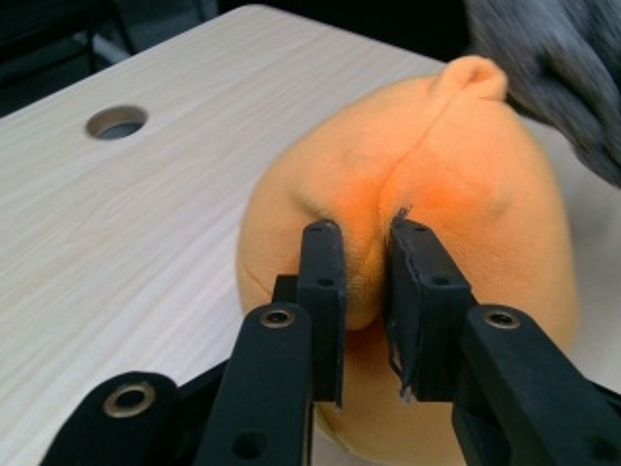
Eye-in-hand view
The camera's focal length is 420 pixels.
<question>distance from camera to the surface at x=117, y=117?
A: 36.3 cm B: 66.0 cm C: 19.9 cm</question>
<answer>A</answer>
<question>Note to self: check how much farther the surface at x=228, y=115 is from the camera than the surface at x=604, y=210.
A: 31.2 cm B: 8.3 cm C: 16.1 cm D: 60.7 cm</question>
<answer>B</answer>
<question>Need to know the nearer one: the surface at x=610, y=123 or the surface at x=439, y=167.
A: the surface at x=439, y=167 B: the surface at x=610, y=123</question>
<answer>A</answer>
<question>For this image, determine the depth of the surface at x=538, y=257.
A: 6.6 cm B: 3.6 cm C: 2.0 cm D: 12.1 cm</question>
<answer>D</answer>
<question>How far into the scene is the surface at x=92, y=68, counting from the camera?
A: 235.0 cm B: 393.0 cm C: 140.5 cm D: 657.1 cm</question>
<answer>C</answer>
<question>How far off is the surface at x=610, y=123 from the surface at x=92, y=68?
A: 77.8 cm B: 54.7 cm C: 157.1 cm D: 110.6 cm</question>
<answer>C</answer>
